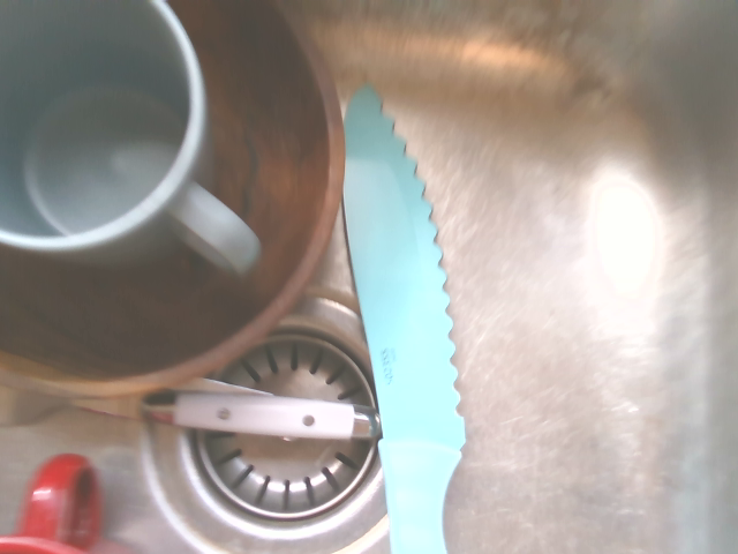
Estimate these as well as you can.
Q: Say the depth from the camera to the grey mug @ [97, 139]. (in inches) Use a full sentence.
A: The depth of the grey mug @ [97, 139] is 11.0 inches.
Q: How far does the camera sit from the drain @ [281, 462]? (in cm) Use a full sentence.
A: The estimated depth of the drain @ [281, 462] from the camera is 29.9 centimetres.
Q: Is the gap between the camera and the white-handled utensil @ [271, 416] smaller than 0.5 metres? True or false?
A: True
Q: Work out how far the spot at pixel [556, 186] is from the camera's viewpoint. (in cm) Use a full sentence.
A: The distance from the camera to the spot at pixel [556, 186] is 31.0 centimetres.
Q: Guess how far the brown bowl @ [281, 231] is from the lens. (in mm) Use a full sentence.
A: The brown bowl @ [281, 231] lies at roughly 277 millimetres from the camera.
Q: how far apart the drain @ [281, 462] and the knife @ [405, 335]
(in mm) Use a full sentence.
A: A straight line from the drain @ [281, 462] to the knife @ [405, 335] would be 75 millimetres long.
